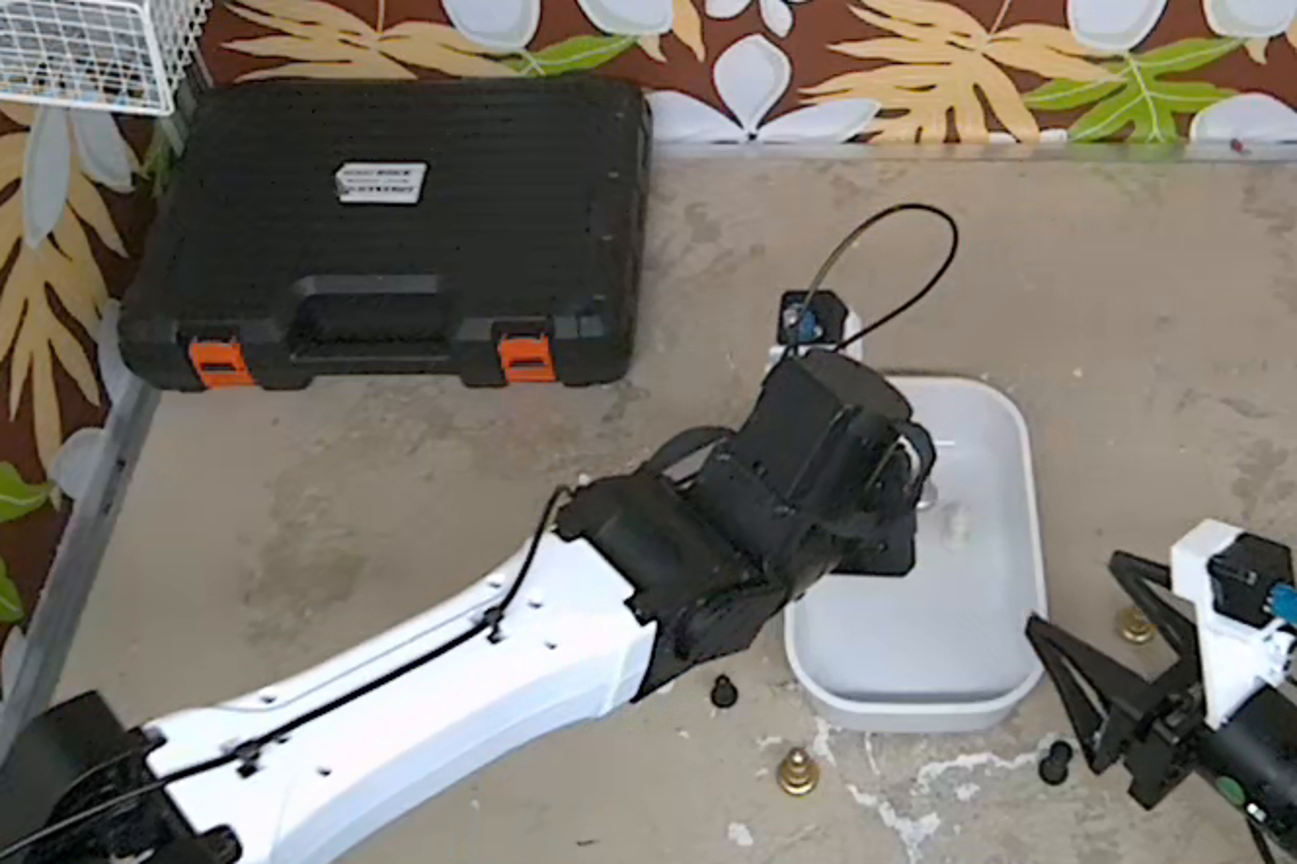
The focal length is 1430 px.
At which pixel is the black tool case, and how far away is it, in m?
(287, 231), 1.107 m
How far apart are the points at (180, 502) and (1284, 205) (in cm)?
90.1
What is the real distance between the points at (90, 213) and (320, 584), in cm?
35.1
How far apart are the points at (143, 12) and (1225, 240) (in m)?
0.822
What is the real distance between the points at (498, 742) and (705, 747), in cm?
40.2
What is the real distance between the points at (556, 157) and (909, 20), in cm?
30.7
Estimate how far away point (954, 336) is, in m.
1.109
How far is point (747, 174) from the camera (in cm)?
124.0
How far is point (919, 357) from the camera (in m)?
1.095
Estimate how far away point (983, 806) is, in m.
0.887
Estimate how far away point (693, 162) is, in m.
1.244
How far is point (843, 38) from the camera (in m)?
1.192
